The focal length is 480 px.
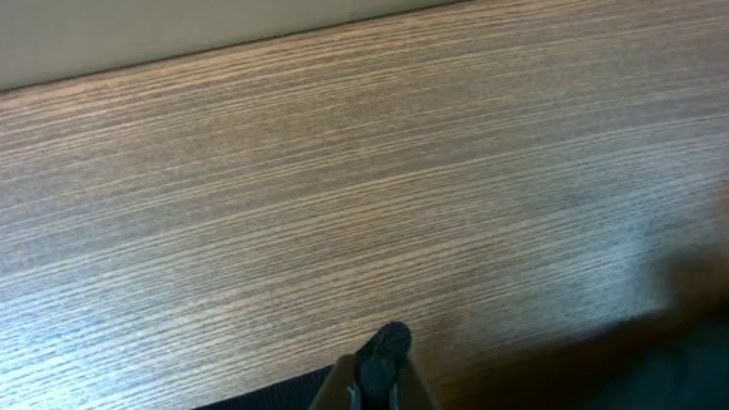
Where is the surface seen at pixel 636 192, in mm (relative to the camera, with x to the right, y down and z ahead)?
(158, -7, 275)

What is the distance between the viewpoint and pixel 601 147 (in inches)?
11.02

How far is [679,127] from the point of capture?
0.286 metres

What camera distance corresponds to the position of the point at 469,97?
282mm

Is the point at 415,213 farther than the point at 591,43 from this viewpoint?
No

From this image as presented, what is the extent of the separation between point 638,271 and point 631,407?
3.12 inches

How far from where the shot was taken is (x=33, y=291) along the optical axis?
24.4cm

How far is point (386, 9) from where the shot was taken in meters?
0.285

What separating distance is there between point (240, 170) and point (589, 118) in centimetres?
20.6

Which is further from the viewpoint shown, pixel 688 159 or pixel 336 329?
pixel 688 159

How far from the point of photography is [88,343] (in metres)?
0.240

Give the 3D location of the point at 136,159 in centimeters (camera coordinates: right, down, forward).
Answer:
(-12.2, -2.4, 26.2)

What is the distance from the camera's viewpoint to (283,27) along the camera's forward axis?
277 millimetres

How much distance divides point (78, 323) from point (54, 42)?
13.8cm

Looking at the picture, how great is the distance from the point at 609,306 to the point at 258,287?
0.621 ft

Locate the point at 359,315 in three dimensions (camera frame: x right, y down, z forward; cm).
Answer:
(-0.2, 5.7, 25.0)

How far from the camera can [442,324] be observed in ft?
0.824

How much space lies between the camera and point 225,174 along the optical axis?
0.864ft

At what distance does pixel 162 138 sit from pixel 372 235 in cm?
12.6

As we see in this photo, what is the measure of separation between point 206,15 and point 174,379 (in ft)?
0.600
